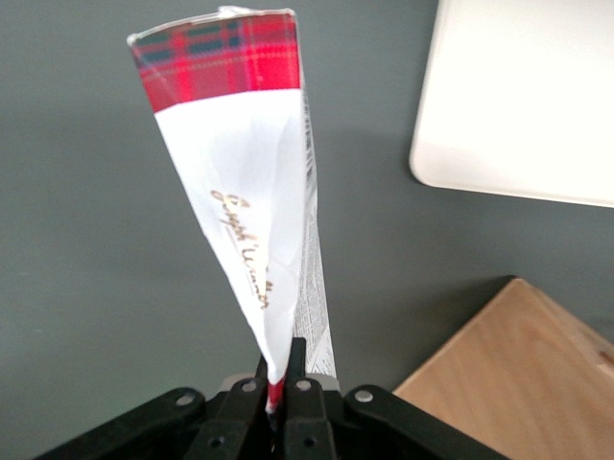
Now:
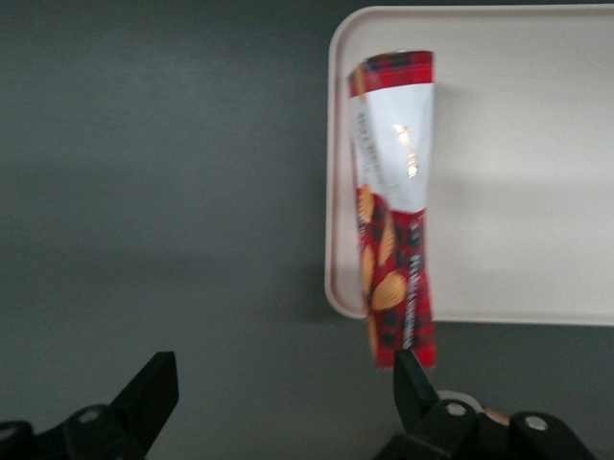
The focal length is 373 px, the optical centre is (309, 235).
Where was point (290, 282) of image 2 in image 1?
[382, 156]
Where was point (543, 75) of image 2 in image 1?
out of view
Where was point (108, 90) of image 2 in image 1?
out of view
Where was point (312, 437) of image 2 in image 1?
[377, 289]
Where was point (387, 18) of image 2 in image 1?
out of view
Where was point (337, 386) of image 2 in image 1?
[404, 248]
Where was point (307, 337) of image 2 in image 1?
[388, 204]
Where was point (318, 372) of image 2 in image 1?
[391, 234]
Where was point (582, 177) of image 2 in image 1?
out of view
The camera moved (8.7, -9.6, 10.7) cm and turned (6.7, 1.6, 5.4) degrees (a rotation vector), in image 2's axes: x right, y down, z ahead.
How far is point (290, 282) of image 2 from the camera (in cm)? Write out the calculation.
Same point in image 1: (382, 156)
Lens distortion: small
With the camera's turn undone = (382, 156) rotated by (-6.7, -1.6, -5.4) degrees = (364, 195)
Disparity in y = 195 - 282 = -87 px
Pixels from centre = 195 - 235 = -40 px
Depth = (focal length * move down - pixels from centre * move ahead) / disparity = (373 * (-9.6) - (-40) * 10.7) / (-87) = (-3580.8 - (-428)) / (-87) = -3152.8 / (-87) = 36.2 cm
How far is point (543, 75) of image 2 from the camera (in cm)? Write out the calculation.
Same point in image 1: out of view, so can't triangulate
Estimated depth ~ 29.4 cm
